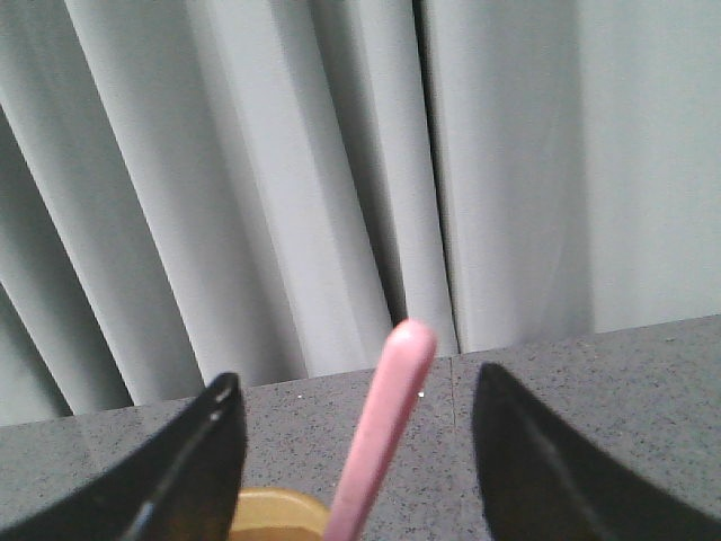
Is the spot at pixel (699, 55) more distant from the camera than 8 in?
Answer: Yes
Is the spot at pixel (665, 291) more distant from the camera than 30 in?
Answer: No
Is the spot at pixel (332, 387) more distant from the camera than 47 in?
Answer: No
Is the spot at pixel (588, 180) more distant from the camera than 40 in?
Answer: No
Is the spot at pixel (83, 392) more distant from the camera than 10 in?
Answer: Yes
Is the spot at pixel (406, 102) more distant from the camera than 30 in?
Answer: No
